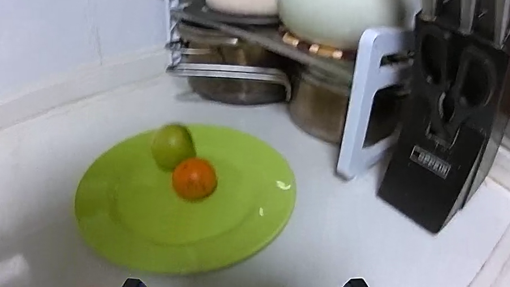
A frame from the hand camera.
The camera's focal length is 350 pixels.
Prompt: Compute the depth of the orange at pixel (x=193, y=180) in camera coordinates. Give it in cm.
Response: 32.6 centimeters.

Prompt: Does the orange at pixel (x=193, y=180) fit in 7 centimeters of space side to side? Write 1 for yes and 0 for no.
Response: 1

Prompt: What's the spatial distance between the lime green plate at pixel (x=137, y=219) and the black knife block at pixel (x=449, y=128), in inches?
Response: 11.8 inches.

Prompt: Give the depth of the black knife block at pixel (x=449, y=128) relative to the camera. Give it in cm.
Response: 26.8 centimeters.

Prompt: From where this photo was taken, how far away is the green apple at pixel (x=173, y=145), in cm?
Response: 35.7 centimeters.

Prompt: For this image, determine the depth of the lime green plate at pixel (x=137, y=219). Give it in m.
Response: 0.323 meters.

